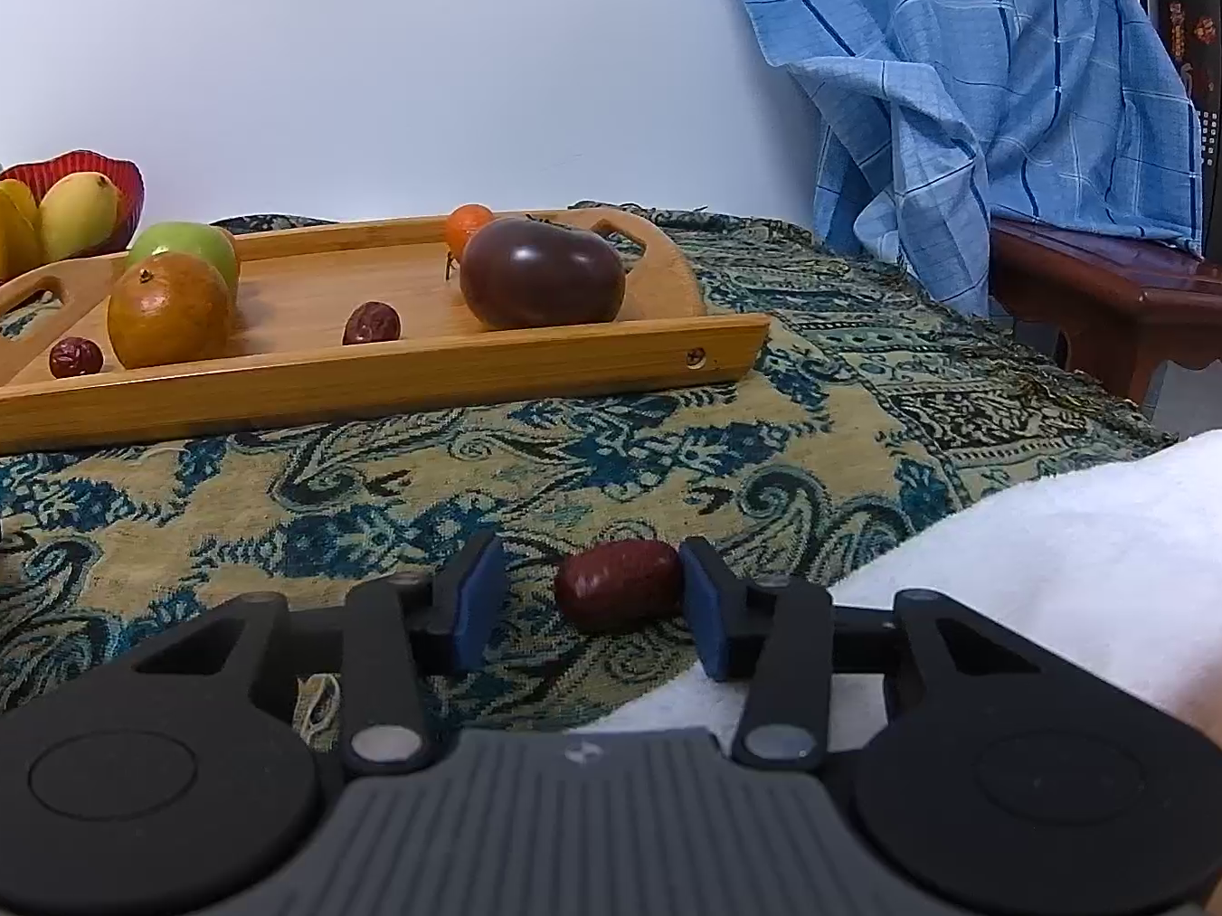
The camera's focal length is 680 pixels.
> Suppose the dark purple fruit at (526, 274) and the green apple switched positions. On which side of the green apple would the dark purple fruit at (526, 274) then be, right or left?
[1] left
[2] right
[1] left
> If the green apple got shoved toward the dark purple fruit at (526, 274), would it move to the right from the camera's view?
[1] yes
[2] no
[1] yes
